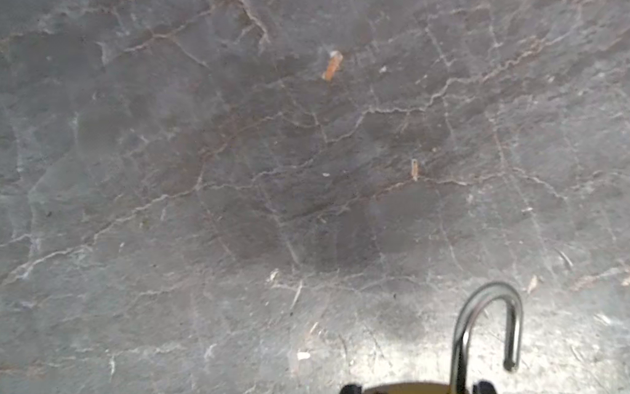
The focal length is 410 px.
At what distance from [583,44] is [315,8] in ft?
0.27

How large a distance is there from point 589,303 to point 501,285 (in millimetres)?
31

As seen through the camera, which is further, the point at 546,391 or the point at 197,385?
the point at 197,385

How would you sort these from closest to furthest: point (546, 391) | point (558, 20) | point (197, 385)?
1. point (558, 20)
2. point (546, 391)
3. point (197, 385)

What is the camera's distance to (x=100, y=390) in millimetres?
164

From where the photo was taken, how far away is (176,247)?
0.15 meters

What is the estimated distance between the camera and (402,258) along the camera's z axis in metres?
0.13

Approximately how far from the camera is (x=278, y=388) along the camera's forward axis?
15.1 cm

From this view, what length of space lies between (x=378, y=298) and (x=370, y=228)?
0.02m

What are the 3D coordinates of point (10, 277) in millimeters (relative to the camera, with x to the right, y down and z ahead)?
(-95, 24, 162)

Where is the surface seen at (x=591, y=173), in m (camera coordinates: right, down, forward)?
(0.089, -0.007, 0.116)

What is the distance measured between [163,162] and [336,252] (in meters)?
0.06

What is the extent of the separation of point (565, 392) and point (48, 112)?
189 millimetres

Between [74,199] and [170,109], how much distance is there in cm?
4.2

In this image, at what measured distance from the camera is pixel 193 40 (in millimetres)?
135

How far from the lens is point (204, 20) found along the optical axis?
0.437ft

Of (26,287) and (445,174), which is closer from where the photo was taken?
(445,174)

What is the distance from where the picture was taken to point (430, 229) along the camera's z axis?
5.12 inches

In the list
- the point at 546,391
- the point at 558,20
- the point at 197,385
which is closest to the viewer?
the point at 558,20

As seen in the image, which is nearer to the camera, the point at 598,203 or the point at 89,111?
the point at 598,203

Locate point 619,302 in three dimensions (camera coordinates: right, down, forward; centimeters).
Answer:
(10.2, 3.4, 12.1)

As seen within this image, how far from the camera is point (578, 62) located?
11.1 centimetres

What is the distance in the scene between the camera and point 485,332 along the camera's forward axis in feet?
0.43
